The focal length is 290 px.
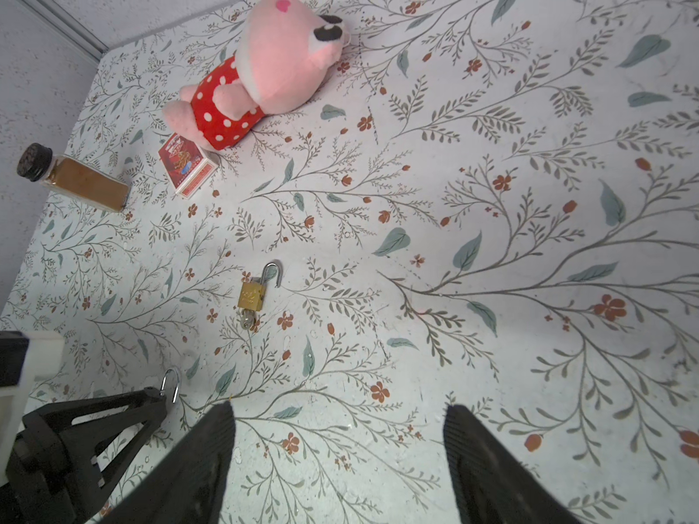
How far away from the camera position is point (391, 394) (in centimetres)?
23.0

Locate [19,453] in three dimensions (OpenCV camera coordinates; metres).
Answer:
(-0.235, 0.127, 0.203)

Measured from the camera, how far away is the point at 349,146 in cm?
30.0

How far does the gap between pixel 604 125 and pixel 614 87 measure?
0.03m

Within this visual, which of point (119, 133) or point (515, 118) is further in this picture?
point (119, 133)

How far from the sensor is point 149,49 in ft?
1.68

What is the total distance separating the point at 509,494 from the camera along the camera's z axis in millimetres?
64

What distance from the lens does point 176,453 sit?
7.0 cm

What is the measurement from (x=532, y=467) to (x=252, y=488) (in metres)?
0.21

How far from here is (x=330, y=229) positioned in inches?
11.19

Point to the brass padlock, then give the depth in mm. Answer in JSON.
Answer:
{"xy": [251, 294], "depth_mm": 288}

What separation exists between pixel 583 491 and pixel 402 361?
12.2cm

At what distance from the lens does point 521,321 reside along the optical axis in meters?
0.21

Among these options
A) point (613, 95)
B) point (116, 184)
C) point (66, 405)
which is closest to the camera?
point (613, 95)

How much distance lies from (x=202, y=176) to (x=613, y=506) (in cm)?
44.6

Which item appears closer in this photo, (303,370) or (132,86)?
(303,370)

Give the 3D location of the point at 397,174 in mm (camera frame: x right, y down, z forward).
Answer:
(44, -77, 272)

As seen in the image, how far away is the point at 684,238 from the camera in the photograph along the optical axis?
0.19 meters
